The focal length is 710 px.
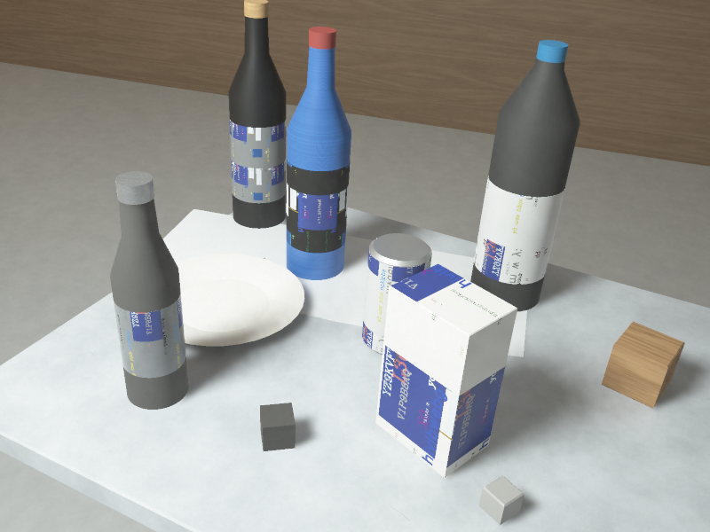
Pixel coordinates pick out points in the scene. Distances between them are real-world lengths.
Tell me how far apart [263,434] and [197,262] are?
32.1 centimetres

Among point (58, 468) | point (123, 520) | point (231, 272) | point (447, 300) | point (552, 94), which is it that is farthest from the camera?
point (123, 520)

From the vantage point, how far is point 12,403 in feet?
2.252

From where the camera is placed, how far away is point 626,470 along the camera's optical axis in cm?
65.8

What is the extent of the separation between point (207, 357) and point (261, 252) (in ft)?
0.747

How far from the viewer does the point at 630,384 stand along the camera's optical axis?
0.737 m

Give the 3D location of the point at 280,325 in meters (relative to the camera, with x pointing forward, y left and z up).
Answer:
(0.790, 0.082, -0.066)

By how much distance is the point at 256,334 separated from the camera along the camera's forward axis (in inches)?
30.56

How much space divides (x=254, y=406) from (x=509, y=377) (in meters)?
0.273

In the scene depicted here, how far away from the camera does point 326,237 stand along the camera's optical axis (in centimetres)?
87.3

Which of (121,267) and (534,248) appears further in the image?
(534,248)

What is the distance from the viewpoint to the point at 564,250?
98.28 inches

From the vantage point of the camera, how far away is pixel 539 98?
0.746m

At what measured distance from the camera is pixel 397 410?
2.160 ft

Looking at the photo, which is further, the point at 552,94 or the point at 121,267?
the point at 552,94

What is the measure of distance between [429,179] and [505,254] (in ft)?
7.055

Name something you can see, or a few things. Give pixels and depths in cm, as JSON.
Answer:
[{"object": "plate", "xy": [236, 299], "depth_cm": 85.0}, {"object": "bottle", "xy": [318, 168], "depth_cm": 82.3}, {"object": "block", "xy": [277, 426], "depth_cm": 64.0}]

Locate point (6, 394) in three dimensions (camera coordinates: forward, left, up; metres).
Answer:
(0.697, 0.341, -0.126)
